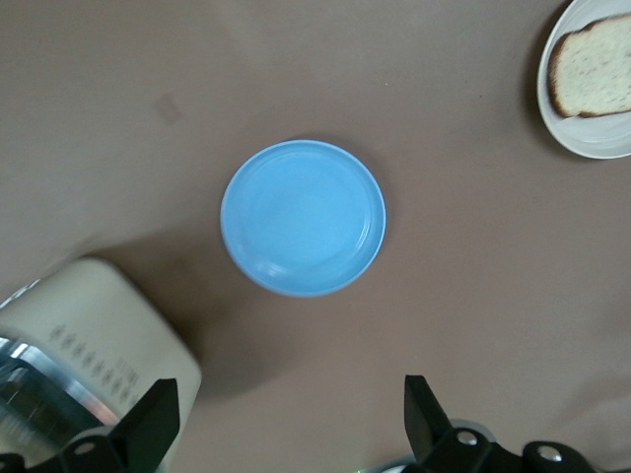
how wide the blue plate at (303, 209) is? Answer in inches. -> 7.9 inches
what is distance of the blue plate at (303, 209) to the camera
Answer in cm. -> 47.5 centimeters
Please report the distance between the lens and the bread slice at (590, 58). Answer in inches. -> 16.4 inches
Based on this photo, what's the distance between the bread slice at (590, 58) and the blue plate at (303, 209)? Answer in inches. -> 14.2 inches
